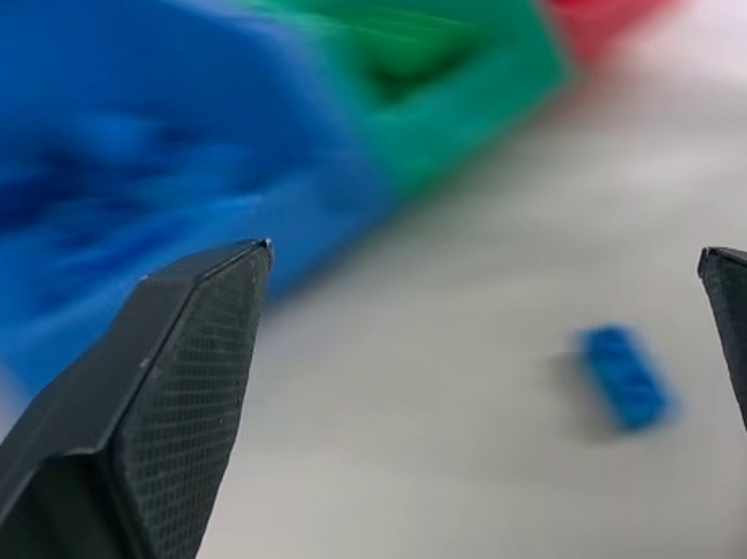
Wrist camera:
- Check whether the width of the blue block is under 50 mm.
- yes
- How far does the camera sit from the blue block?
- 189 mm
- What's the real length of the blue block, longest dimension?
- 35 mm
